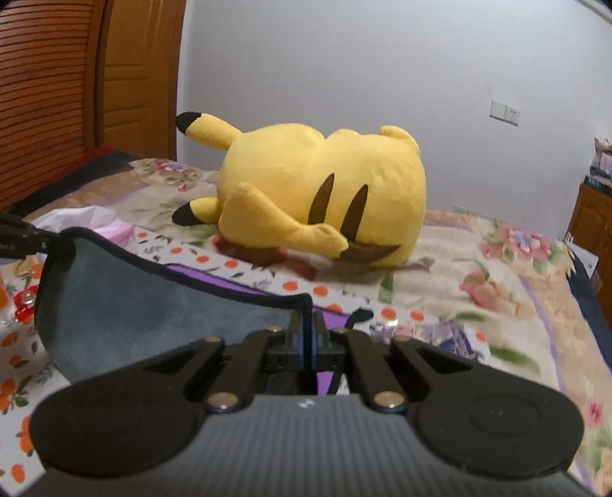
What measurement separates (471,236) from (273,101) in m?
1.295

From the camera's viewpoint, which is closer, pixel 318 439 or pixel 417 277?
pixel 318 439

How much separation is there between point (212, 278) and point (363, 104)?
4.207 ft

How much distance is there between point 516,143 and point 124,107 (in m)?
2.136

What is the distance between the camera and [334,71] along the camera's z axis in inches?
49.86

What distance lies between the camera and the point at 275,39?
126.5 cm

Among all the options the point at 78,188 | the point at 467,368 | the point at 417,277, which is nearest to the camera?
the point at 467,368

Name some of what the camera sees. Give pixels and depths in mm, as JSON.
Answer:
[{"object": "Pikachu plush", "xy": [325, 199], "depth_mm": 437}, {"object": "floral bedspread", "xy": [497, 287], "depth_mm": 453}, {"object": "towel", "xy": [153, 317], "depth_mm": 176}]

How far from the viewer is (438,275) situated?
47.5 centimetres

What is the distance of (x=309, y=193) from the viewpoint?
44.5 centimetres

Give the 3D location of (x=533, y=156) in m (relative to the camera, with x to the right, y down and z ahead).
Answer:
(1.180, -0.488, 1.074)

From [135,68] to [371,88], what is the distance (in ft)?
4.412

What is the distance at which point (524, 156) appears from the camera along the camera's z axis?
1.095 metres

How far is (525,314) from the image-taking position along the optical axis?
0.382m

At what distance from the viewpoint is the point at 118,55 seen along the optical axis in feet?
3.285

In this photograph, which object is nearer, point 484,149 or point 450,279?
point 450,279

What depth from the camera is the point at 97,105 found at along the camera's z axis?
2.102ft

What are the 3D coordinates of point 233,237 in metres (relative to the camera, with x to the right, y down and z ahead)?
(-0.120, -0.020, 0.449)
